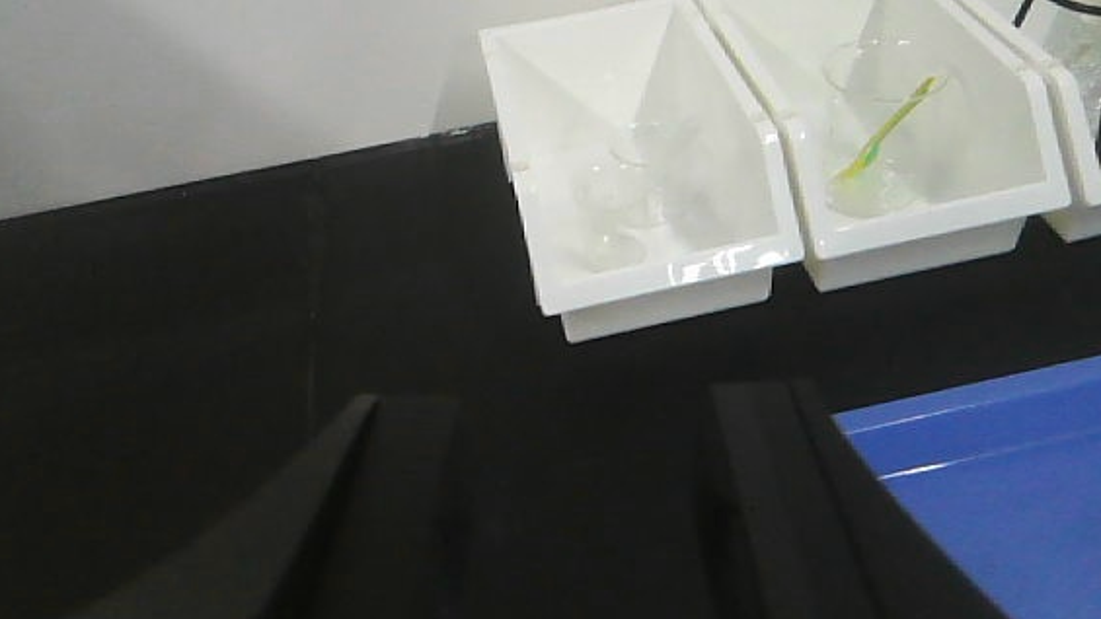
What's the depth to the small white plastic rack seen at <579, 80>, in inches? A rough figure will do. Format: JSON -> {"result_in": 28}
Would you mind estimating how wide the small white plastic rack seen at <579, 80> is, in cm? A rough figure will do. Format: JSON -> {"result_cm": 15}
